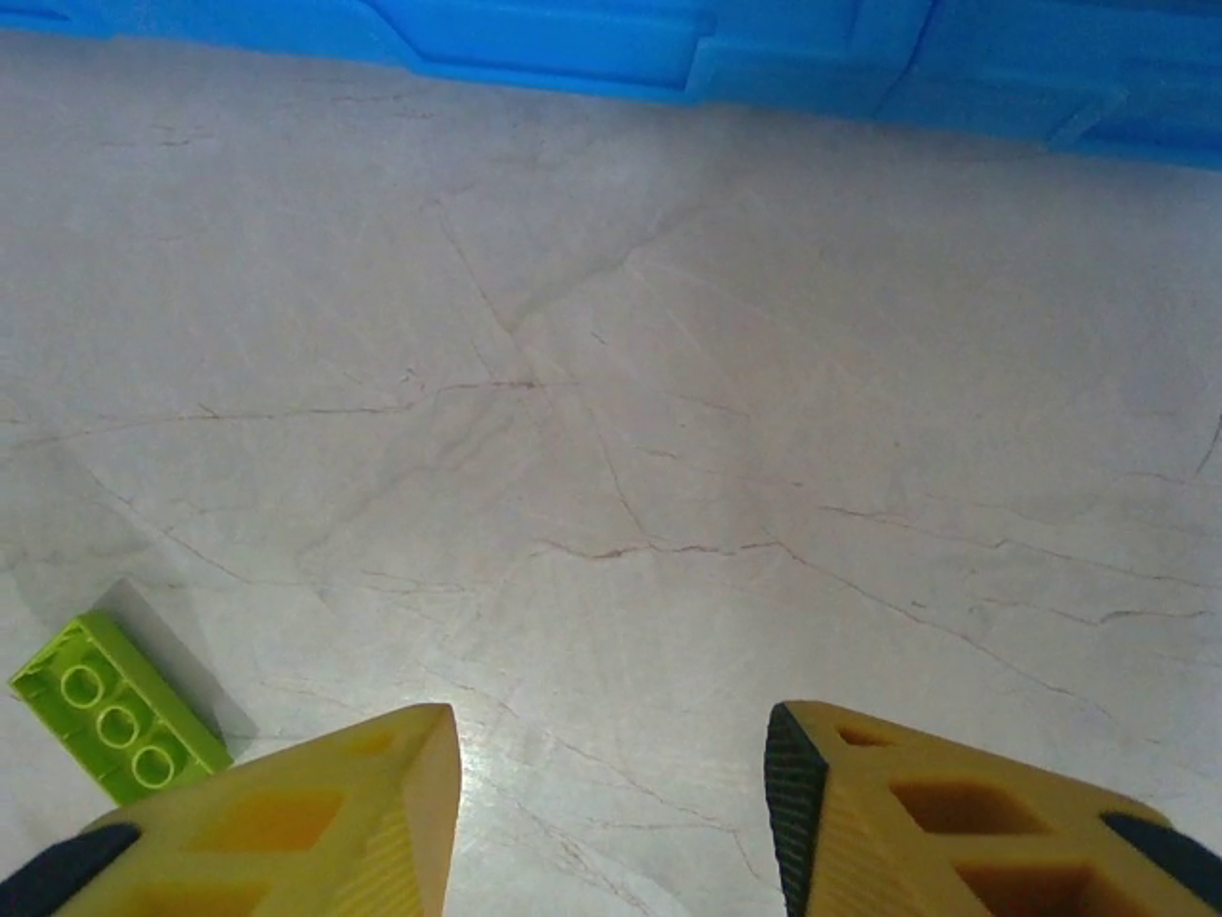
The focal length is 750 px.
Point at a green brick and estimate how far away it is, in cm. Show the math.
Position in the image: (90, 686)
Endpoints: (76, 760), (163, 682)
Apparent size = √((163 − 76)² + (760 − 682)²) = 117 px
Actual size ≈ 3.4 cm
Distance from the camera = focal length × actual size ÷ apparent size = 750 × 3.4 ÷ 117 = 21.8 cm
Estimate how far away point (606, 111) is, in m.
0.205
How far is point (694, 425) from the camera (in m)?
0.210
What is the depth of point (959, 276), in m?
0.200
